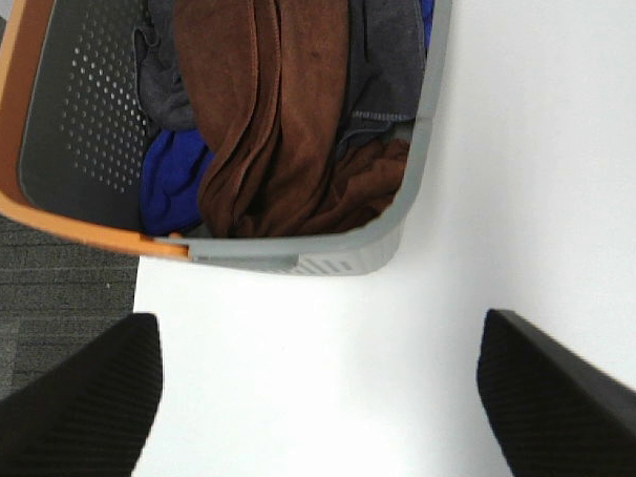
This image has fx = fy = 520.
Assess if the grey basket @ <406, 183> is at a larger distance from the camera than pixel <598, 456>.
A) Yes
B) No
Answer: A)
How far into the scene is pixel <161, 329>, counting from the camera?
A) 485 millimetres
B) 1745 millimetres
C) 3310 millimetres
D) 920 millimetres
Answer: A)
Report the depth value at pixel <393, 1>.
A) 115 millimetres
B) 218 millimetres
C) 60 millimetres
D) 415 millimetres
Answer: D)
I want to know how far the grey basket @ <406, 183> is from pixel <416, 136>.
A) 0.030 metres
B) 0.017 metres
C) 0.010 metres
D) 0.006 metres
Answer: A)
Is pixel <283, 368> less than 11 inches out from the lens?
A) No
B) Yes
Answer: A)
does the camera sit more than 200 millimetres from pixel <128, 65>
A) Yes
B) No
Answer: A)
